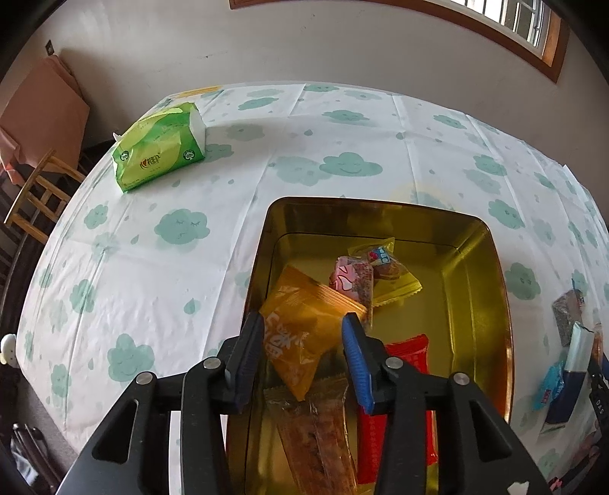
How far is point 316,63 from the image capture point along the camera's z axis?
77.2 cm

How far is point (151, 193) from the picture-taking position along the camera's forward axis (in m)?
0.248

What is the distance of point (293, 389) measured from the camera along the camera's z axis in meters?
0.126

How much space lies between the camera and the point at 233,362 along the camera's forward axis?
0.249ft

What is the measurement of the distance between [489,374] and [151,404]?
0.661ft

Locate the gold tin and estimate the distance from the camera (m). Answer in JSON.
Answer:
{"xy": [499, 305], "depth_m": 0.122}

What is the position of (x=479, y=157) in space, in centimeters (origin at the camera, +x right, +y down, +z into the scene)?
(27.0, -15.6, 25.9)

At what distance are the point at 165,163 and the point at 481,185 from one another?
1.340 ft

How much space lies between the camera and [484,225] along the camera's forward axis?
143 millimetres

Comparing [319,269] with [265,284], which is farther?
[319,269]

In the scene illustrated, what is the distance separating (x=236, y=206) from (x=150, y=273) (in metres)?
0.112

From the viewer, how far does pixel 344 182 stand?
233 millimetres

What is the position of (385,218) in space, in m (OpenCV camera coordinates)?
(0.062, -0.031, 0.170)

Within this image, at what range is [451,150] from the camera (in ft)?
0.862

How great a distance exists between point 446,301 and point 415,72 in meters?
1.050

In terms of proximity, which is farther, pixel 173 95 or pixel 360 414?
pixel 173 95

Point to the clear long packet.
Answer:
[320, 427]

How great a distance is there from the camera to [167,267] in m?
0.198

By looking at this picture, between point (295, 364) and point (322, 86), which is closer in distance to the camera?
point (295, 364)
